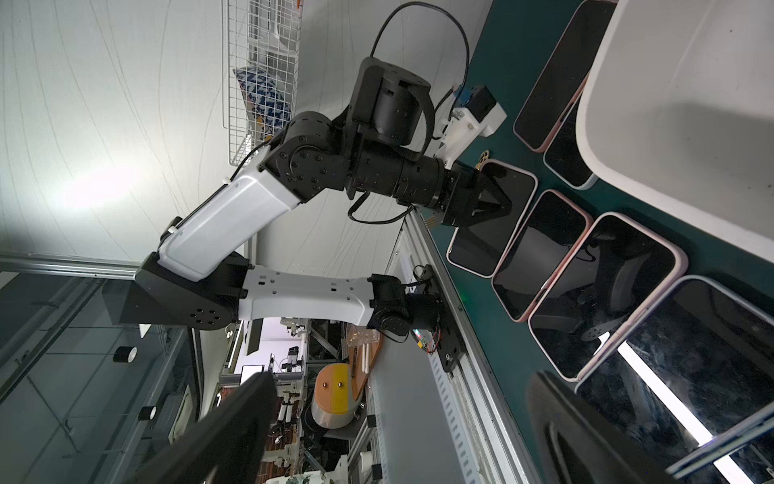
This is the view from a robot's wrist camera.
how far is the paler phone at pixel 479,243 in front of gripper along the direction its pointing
I'd say 12.8 in.
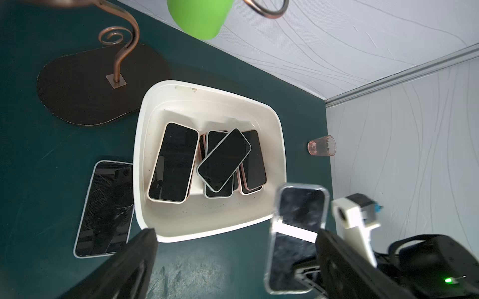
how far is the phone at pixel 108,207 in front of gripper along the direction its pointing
I'd say 6.2 in.
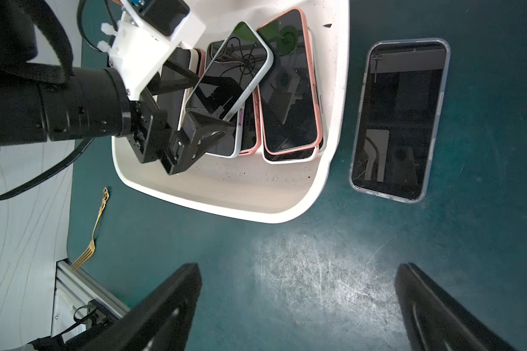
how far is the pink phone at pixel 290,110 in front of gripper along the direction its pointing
I'd say 7.1 in.
